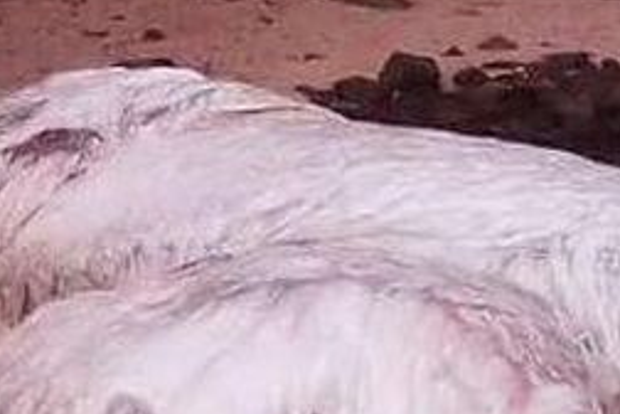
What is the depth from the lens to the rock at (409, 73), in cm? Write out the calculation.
Edges: (378, 73), (441, 73)
Physical size parallel to the image plane ≈ 15.4 cm
Size in the image = 441 - 378 = 63 px
Focal length ≈ 2580 px
Distance = focal length × physical size / size in the image = 2580 × 15.4 / 63 = 630.7 cm
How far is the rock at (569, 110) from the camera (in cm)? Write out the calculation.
Edges: (550, 108), (595, 108)
Physical size parallel to the image plane ≈ 10.8 cm
Size in the image = 595 - 550 = 45 px
Distance = focal length × physical size / size in the image = 2580 × 10.8 / 45 = 619.2 cm
